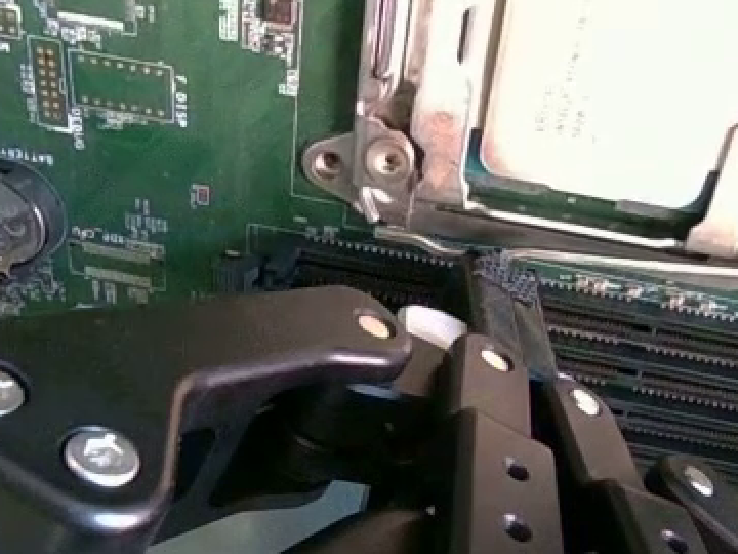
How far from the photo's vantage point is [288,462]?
0.111 meters

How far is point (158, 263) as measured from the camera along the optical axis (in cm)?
17.5

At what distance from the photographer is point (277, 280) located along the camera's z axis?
156 mm

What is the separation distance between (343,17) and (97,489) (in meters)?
0.099

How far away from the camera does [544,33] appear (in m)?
0.130

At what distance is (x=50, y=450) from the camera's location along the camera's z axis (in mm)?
71

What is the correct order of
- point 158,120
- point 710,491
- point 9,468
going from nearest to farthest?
point 9,468, point 710,491, point 158,120

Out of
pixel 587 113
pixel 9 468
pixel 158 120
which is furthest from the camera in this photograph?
pixel 158 120

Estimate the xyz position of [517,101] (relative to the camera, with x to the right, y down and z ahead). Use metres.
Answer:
(0.025, -0.029, 0.136)

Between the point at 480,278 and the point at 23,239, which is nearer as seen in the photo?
the point at 480,278

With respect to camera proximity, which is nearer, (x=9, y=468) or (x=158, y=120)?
(x=9, y=468)

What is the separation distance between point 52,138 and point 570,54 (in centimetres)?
10.2

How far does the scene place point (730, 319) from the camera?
152 mm

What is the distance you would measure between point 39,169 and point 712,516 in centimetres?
14.2

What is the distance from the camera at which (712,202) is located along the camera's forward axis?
137 millimetres

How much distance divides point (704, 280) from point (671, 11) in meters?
0.051

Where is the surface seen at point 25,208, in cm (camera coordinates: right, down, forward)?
(-6.8, -1.3, 16.9)

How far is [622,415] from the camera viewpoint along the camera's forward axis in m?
0.165

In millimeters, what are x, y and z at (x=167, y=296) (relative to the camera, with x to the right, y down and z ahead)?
(-43, 5, 179)

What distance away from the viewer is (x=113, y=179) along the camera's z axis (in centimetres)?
16.8

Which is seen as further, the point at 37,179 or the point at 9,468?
the point at 37,179

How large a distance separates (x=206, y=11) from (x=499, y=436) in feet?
0.312

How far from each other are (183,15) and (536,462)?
10.3 cm
